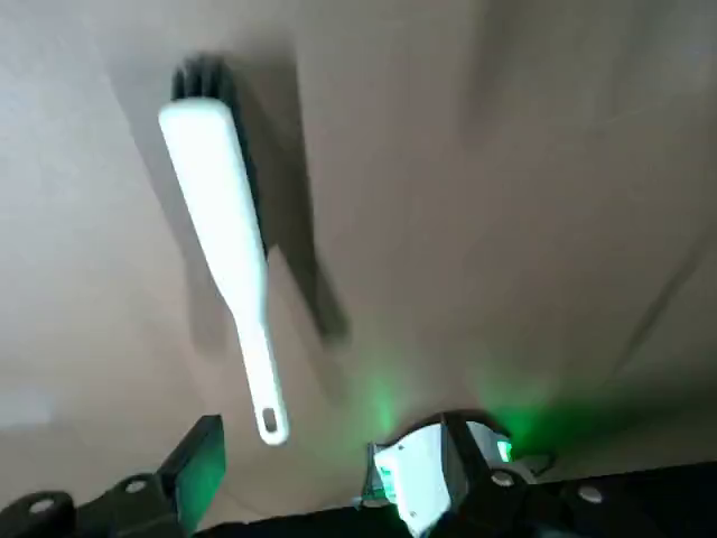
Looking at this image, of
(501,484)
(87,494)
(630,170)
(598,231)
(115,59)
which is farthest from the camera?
(87,494)

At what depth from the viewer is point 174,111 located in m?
0.209

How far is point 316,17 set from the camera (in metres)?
0.240

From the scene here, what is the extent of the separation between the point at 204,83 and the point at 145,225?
116 mm

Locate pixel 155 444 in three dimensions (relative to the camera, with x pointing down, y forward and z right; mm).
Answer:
(194, 481, -229)

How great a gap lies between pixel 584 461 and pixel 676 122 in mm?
561

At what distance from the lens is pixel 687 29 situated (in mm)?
274

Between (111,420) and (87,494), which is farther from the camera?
(87,494)

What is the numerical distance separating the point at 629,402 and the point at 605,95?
453 millimetres

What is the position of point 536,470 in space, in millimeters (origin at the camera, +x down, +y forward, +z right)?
(312, 674, 276)

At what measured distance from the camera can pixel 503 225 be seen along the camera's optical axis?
35.5 centimetres

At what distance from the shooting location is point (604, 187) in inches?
13.56

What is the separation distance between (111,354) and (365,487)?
406 millimetres

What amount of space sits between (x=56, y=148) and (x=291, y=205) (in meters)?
0.149

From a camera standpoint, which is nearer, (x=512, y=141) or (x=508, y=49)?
(x=508, y=49)

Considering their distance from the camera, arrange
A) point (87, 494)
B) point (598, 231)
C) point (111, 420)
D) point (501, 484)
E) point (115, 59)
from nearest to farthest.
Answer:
point (501, 484)
point (115, 59)
point (598, 231)
point (111, 420)
point (87, 494)

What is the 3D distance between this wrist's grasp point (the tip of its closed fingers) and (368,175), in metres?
0.196

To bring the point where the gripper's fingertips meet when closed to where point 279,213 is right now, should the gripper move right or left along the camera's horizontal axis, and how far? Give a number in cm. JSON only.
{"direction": "left", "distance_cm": 5.0}

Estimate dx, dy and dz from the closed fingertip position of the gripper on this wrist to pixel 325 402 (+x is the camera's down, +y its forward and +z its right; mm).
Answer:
(91, 322, -29)

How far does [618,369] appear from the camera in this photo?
520 mm

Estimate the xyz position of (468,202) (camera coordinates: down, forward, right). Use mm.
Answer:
(-53, 334, 84)

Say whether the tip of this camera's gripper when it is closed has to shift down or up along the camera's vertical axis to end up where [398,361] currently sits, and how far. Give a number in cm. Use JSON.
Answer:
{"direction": "down", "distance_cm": 3.9}

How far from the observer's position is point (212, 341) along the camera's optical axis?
0.391 m

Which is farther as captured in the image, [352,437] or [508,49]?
[352,437]

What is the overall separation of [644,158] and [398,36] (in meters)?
0.219

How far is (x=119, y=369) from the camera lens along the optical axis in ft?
1.301

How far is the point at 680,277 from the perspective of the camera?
42.9 cm
